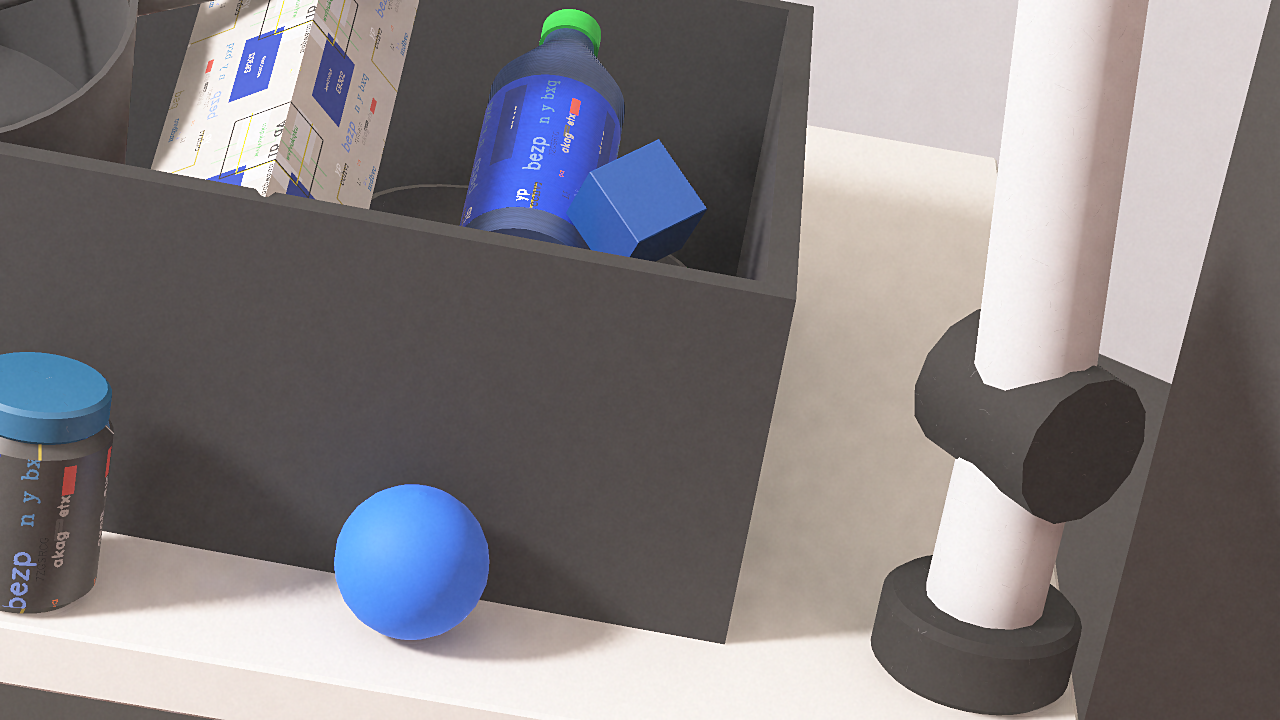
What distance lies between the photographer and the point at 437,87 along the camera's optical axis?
1.84 m

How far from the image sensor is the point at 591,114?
5.420ft

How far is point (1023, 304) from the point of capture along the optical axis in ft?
4.74

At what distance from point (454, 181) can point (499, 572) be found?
0.39m

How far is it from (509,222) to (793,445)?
226mm

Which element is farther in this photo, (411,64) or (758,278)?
(411,64)

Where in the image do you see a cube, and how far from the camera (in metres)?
(637, 206), 1.561 metres

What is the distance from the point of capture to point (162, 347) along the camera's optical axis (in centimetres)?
148.8

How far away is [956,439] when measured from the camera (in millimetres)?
1489

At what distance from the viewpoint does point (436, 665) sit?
1470mm

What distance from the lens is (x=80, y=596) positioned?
1458 millimetres

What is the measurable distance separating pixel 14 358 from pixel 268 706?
182mm

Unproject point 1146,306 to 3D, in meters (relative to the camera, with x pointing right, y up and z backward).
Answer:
(0.629, 0.066, -4.264)

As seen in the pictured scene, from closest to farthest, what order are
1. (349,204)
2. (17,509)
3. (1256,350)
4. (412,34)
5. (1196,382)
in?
(17,509)
(349,204)
(412,34)
(1256,350)
(1196,382)

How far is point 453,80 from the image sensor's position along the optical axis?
6.039 feet

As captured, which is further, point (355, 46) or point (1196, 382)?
point (1196, 382)

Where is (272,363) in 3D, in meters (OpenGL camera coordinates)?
(-0.159, -0.002, -1.488)

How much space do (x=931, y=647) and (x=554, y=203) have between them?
276 millimetres
